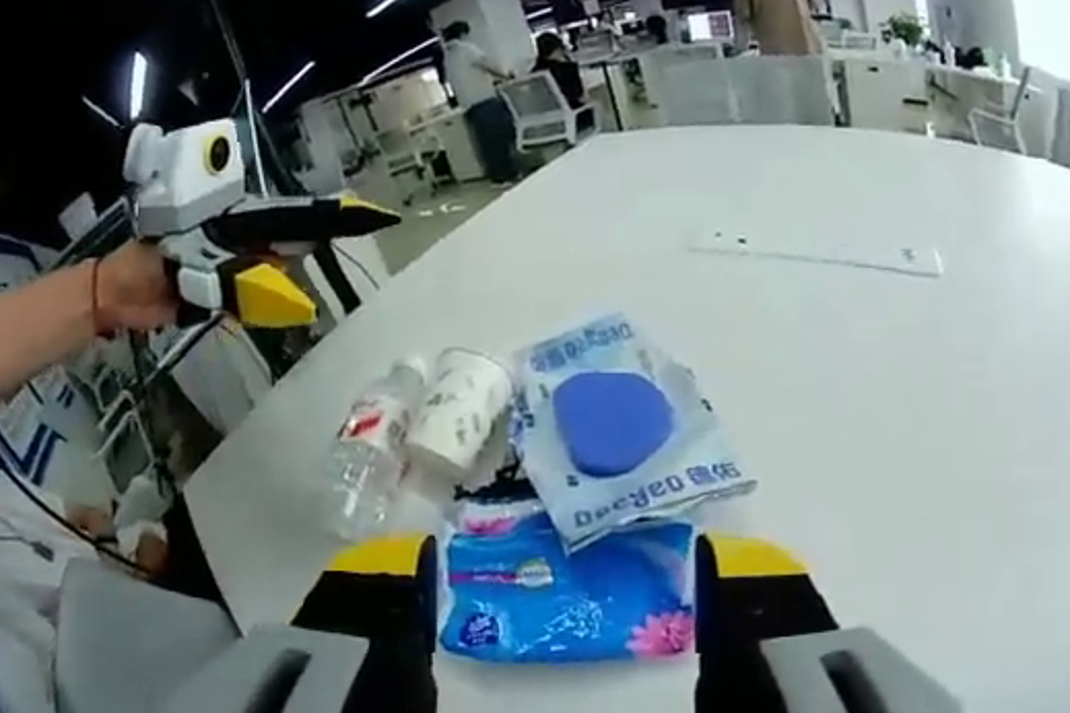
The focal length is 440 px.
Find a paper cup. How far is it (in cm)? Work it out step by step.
Position in the image: (466, 396)
Endpoints: (425, 398), (492, 426)
Size in pixels = √((492 − 425)² + (426 − 398)²) = 73 px
Actual size ≈ 5.1 cm
Distance = focal length × actual size ÷ size in pixels = 440 × 5.1 ÷ 73 = 30.7 cm
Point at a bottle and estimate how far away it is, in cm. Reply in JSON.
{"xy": [365, 458], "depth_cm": 28.9}
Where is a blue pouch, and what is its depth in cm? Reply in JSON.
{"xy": [526, 602], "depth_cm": 18.8}
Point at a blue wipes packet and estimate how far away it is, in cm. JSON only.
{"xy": [691, 468], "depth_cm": 21.0}
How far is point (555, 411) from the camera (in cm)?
30.4
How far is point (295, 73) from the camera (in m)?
3.98
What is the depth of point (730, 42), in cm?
245.4
